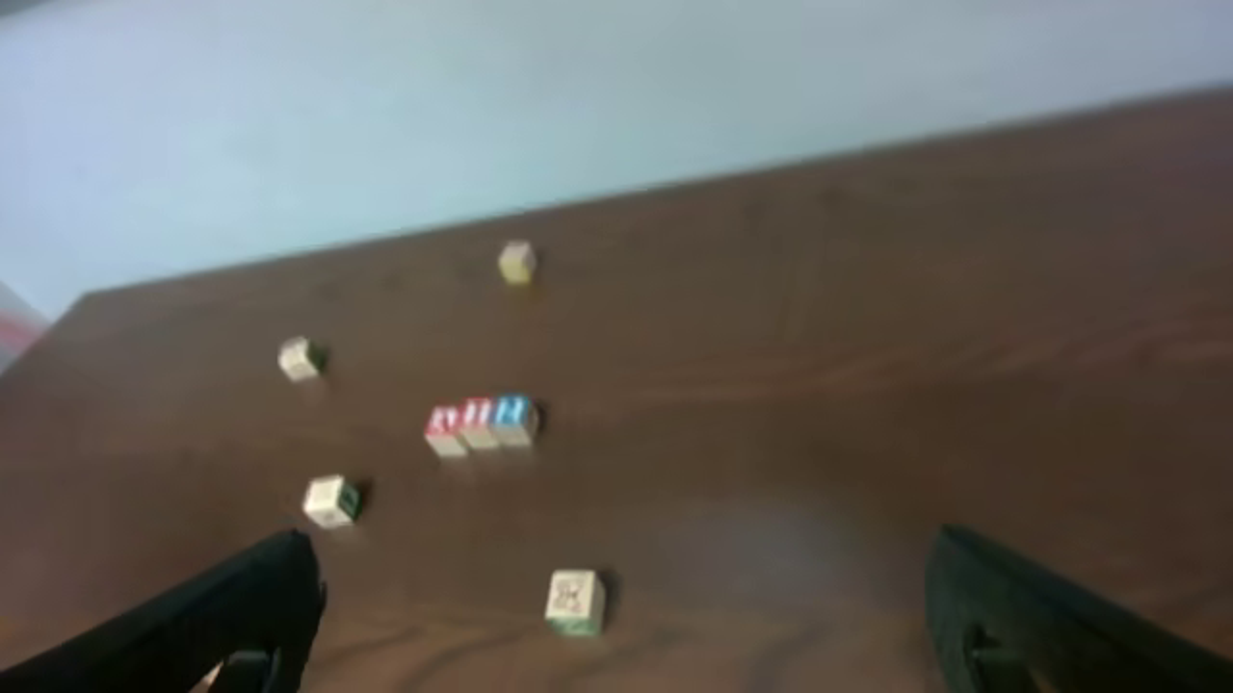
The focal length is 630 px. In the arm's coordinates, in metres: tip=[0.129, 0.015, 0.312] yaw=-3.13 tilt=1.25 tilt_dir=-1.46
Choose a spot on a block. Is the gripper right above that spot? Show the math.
Block: at (575, 590)
Spot straight below the gripper: below the image
Offset right in the image ≈ -0.109 m
Offset up in the image ≈ 0.137 m
Image right, in the arm's axes = (cos(yaw), sin(yaw)) = (cos(-3.13), sin(-3.13)) = (-1.000, -0.012)
Image up, in the arm's axes = (-sin(yaw), cos(yaw)) = (0.012, -1.000)
Move = offset right × image right + offset up × image up = -0.109 × (-1.000, -0.012) + 0.137 × (0.012, -1.000) = (0.111, -0.136) m
Target = tip + move = (0.129, 0.015) + (0.111, -0.136) = (0.240, -0.121) m
Distance to move = √(0.111² + (-0.136)²) = 0.176 m
Lined up (within 0.02 m)? 0.176 ≥ 0.02, so no
